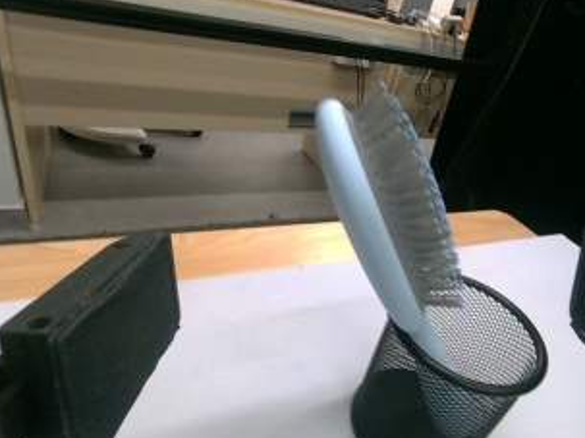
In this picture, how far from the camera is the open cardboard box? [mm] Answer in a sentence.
I can't tell, because I don't see any open cardboard box.
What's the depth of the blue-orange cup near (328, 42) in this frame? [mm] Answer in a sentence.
I can't find the blue-orange cup in this picture.
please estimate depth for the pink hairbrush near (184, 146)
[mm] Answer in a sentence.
I can't answer that: there isn't a pink hairbrush in the photo.
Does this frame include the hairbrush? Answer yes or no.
Yes
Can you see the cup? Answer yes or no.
Yes
